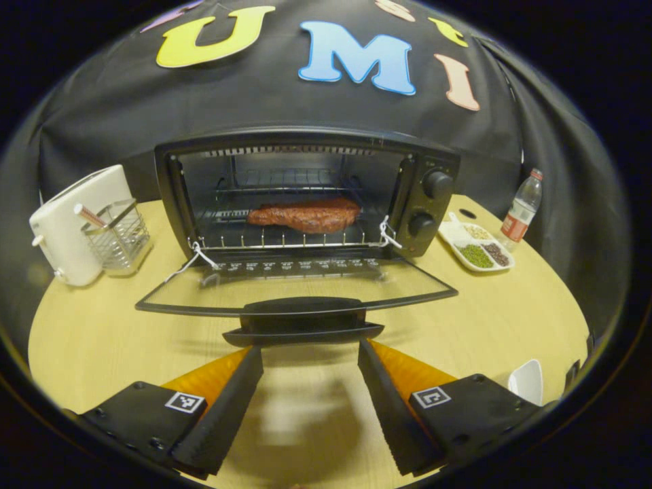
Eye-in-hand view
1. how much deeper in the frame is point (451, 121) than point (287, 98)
The distance from the camera to point (451, 121) exceeds that to point (287, 98) by 4.4 inches.
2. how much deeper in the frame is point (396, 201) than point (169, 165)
The distance from the camera to point (396, 201) exceeds that to point (169, 165) by 3.5 inches.
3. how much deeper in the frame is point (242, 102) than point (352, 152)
The distance from the camera to point (242, 102) exceeds that to point (352, 152) by 7.7 inches.
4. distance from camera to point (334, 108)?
Relative to the camera, point (334, 108) sits at a depth of 18.6 inches.
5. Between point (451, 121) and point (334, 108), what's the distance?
Taking depth into account, point (451, 121) and point (334, 108) are 16.7 inches apart.
